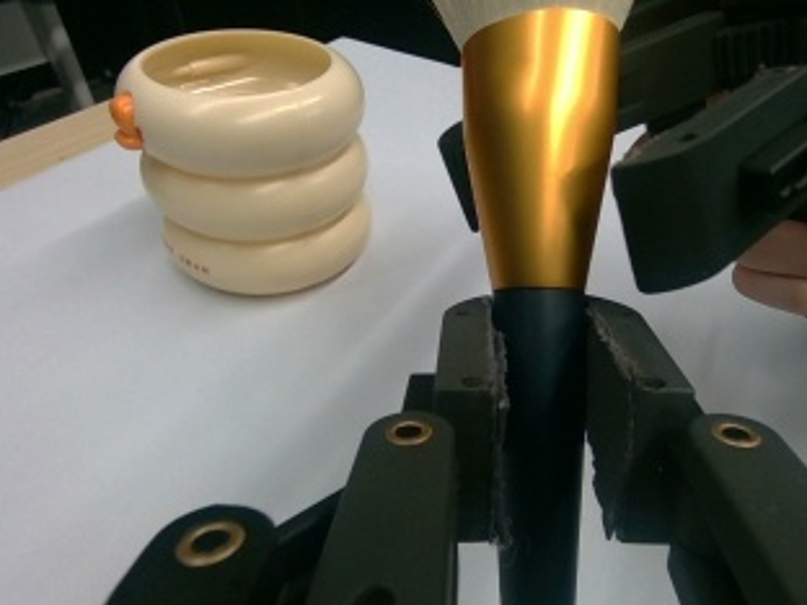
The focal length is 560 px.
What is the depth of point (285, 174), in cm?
23.9
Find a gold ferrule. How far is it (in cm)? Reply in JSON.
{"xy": [539, 58], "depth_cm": 8.5}
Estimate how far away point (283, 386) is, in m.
0.242
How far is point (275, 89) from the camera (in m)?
0.281
